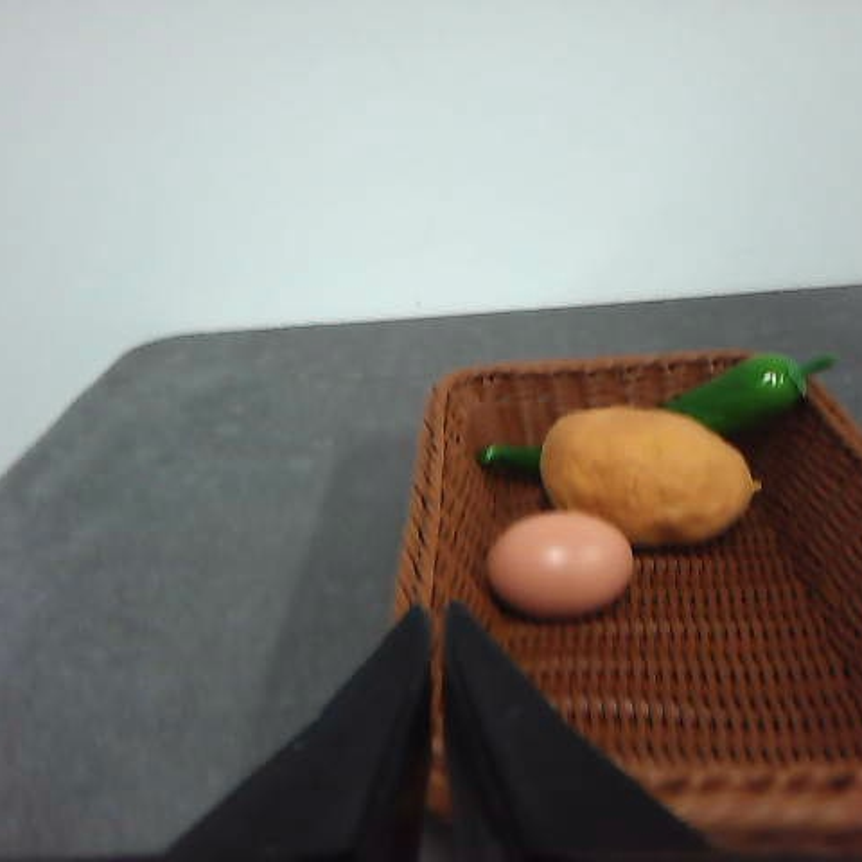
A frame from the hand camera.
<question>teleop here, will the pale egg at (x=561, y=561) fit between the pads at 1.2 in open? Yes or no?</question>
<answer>No</answer>
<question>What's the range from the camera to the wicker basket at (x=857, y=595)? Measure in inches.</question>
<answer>12.4 in from the camera.</answer>
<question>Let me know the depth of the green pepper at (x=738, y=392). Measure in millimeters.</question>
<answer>396 mm from the camera.</answer>
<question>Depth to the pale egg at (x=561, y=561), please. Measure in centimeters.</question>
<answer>That's 32.1 cm.</answer>
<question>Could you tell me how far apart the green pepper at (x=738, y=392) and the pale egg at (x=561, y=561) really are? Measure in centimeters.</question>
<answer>That's roughly 14.2 cm.</answer>
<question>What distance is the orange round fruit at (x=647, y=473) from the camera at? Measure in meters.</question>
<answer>0.347 m from the camera.</answer>
